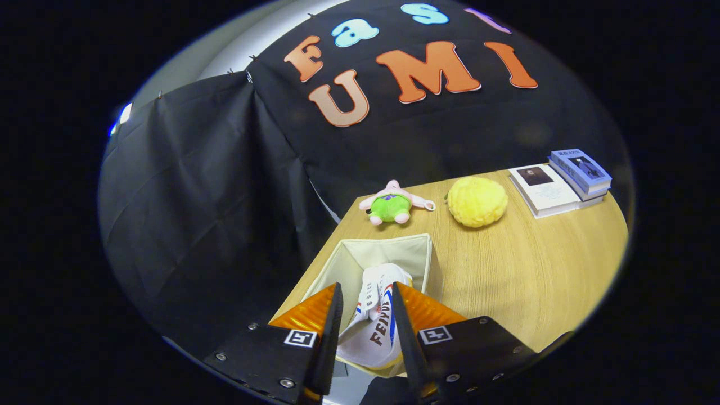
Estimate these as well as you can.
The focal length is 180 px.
what's the real distance pixel [251, 253] to the open fabric box at [419, 253]
about 82.3cm
Camera distance of the open fabric box at [419, 253]?
about 29.2cm
Check if pixel [442, 135] is closer to camera than pixel [274, 236]. (yes/no)
yes
